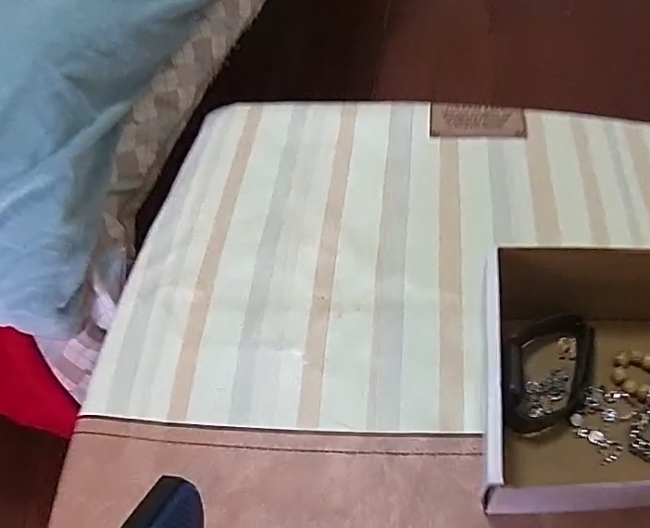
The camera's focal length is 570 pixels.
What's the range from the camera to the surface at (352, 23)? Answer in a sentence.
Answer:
Looking through the camera, the surface at (352, 23) is about 134.8 cm away.
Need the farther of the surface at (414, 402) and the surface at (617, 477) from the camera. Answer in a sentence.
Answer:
Of the two, the surface at (414, 402) and the surface at (617, 477), the farther is the surface at (414, 402).
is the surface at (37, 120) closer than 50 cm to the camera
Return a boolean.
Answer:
True
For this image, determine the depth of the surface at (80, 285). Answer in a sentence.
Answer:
Along the camera's viewing axis, the surface at (80, 285) is 41.3 cm out.
